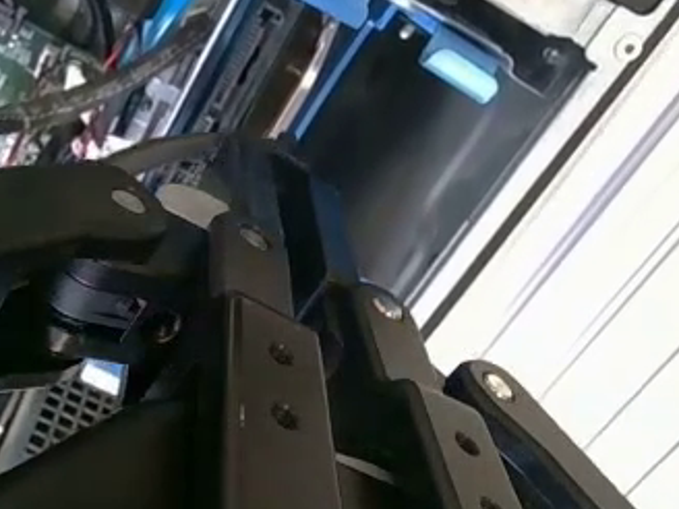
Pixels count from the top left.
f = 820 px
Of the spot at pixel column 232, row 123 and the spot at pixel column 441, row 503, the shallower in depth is the spot at pixel column 441, row 503.
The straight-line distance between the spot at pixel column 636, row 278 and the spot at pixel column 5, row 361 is 327 mm.
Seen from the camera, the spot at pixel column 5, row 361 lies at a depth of 104 mm.
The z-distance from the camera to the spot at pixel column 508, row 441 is 113 mm.
